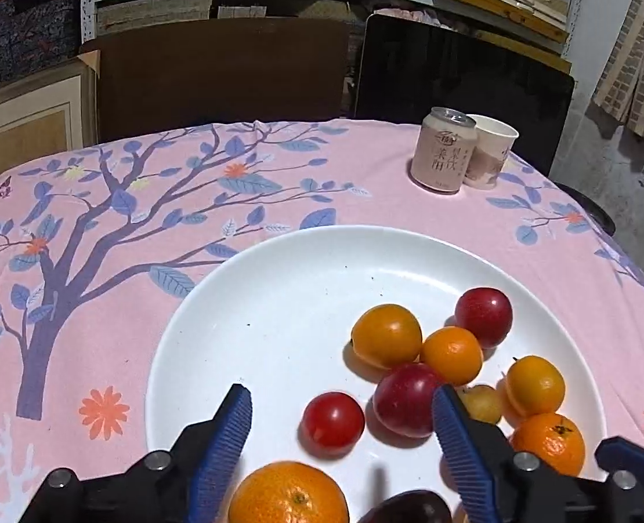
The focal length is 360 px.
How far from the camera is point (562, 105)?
48.83 inches

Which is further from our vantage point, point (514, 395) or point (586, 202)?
point (586, 202)

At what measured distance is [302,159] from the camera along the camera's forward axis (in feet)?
1.34

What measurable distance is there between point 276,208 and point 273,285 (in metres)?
0.12

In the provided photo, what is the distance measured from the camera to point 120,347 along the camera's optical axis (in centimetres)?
19.6

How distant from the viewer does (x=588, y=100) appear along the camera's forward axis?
117.5cm

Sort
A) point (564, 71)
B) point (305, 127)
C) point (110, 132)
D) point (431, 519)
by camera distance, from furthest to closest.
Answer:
point (564, 71) > point (110, 132) > point (305, 127) > point (431, 519)

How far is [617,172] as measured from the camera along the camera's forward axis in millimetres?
1115

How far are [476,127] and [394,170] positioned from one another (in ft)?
0.37

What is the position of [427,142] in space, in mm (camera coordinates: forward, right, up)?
(374, 116, 136)

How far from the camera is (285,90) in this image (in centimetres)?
110.8

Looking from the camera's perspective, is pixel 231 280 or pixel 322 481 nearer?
pixel 322 481

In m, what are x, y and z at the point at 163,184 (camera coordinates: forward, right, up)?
(0.353, -0.171, 0.086)

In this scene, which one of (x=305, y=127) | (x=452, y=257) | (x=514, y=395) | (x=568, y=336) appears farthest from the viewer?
(x=305, y=127)

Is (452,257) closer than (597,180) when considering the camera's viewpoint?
Yes

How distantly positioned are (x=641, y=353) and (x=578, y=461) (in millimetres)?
186

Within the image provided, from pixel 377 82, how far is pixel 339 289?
1.05 m

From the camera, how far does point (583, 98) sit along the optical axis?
119.9cm

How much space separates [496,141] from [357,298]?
282 mm

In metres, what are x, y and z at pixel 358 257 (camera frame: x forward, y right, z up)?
(0.258, 0.027, 0.003)

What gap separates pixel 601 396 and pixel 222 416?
26.9 centimetres

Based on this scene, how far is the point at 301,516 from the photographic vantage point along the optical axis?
100 millimetres

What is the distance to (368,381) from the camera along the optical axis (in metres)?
0.20
